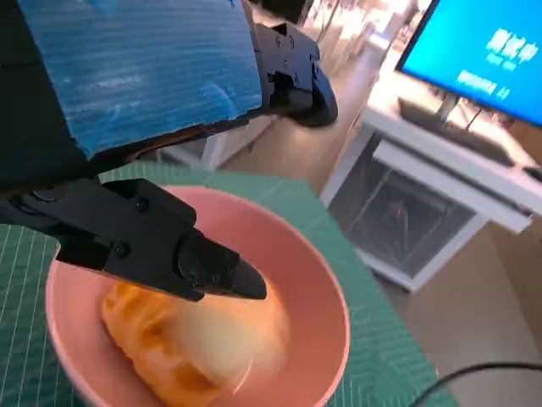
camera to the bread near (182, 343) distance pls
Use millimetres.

approximately 195 millimetres

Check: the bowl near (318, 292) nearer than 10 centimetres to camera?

no

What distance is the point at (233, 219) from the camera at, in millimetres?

approximately 300 millimetres

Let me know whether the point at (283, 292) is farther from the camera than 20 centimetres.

yes

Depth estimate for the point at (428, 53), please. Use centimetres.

approximately 100.6 centimetres

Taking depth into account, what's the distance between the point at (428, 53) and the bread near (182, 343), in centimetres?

approximately 111.6 centimetres

